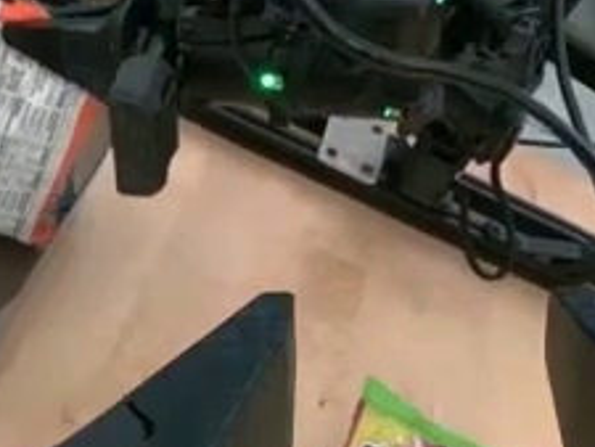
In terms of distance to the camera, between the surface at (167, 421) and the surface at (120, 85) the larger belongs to the surface at (120, 85).
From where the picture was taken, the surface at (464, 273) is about 26 inches away.
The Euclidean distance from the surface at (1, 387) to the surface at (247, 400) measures 16 inches.
